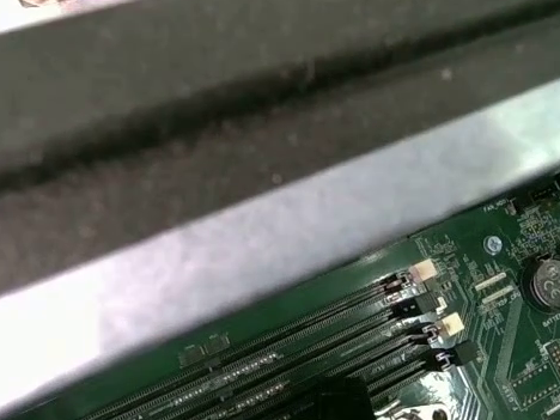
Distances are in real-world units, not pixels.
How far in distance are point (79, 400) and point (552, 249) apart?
18.7 centimetres

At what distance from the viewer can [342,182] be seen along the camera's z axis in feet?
0.089

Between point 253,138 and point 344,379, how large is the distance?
0.154m

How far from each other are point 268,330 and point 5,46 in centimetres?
15.2

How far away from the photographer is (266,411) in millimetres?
160

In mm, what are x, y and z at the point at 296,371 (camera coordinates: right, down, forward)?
(6, 56, 165)

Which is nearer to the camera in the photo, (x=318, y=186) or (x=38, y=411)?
(x=318, y=186)

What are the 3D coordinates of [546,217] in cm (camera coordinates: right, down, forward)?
(11.3, 0.3, 19.3)

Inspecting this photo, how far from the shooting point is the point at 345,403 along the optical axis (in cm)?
12.3

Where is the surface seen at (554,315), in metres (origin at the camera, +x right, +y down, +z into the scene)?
(0.110, 0.042, 0.181)

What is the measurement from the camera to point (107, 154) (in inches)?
1.00

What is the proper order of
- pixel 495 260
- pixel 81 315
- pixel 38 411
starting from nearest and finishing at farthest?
pixel 81 315, pixel 38 411, pixel 495 260

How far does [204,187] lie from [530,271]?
0.619 ft

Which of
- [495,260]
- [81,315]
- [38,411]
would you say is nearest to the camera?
[81,315]

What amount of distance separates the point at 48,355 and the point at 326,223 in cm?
1.6

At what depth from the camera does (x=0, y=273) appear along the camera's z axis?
0.024 m

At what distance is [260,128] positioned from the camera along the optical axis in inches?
1.07

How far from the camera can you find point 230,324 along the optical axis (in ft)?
0.551

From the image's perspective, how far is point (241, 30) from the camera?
0.027 m

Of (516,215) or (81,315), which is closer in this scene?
(81,315)

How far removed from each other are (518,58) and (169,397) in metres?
0.156

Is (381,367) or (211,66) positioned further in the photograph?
(381,367)

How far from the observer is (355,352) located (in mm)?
168
